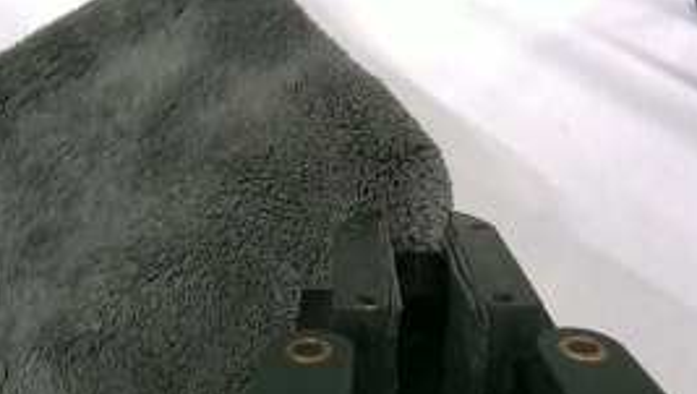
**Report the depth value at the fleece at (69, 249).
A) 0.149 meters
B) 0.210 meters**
A

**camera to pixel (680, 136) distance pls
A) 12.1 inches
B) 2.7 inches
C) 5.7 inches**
C

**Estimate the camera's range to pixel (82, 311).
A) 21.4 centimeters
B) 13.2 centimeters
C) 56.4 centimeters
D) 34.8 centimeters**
B

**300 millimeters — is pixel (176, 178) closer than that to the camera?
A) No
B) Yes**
B

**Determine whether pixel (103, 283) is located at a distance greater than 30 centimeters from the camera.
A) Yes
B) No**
B

